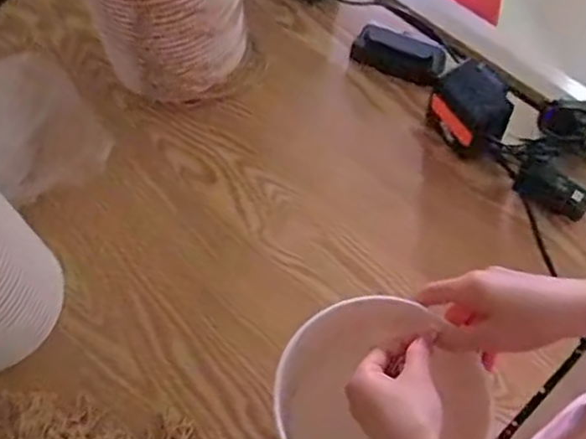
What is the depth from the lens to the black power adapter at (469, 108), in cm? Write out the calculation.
Edge pixels: (440, 76), (500, 141)
Real size across the view ≈ 9.4 cm
Size in pixels = √((500 − 440)² + (141 − 76)²) = 88 px
Focal length ≈ 640 px
Distance from the camera = focal length × real size ÷ size in pixels = 640 × 9.4 ÷ 88 = 68.4 cm
